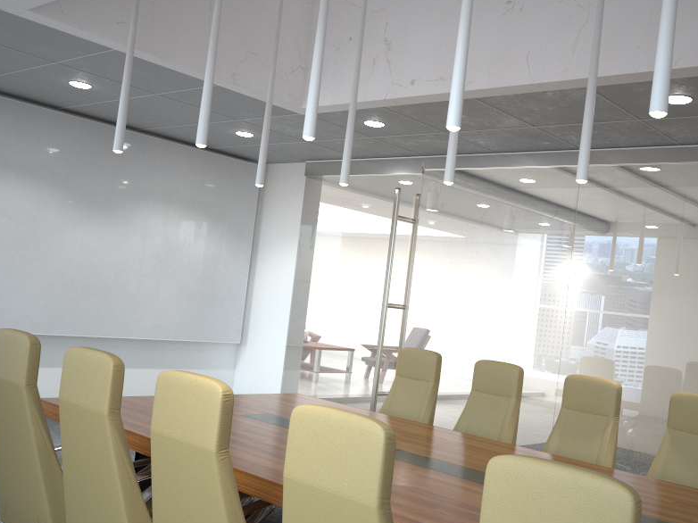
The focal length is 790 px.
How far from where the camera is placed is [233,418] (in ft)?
17.3

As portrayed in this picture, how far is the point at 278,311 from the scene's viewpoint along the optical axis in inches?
421

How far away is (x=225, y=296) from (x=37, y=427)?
664 centimetres

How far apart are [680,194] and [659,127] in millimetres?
837

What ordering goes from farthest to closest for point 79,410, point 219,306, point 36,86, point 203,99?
point 219,306 > point 36,86 > point 203,99 > point 79,410

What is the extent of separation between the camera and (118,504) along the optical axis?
3551 millimetres

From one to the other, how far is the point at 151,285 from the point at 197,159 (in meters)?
1.72

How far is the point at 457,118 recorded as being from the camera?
374 centimetres

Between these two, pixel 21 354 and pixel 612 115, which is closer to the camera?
pixel 21 354

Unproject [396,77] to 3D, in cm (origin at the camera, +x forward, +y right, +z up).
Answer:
(672, 41, 156)

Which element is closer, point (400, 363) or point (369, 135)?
point (400, 363)

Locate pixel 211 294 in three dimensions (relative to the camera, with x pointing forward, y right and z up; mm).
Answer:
(10565, -1806, -433)

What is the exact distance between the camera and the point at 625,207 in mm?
7451

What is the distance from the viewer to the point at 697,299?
22.6 feet

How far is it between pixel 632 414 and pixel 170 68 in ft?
16.8

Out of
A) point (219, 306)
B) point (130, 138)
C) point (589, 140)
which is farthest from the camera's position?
point (219, 306)

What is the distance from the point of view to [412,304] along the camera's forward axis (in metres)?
9.09

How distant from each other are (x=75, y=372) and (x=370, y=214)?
627cm

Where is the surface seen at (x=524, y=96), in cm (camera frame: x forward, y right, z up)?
(620, 138, 130)

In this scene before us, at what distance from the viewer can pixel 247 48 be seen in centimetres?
701

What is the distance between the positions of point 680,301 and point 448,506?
14.3 feet

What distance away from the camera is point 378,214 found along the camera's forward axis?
379 inches

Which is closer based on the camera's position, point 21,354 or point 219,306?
point 21,354
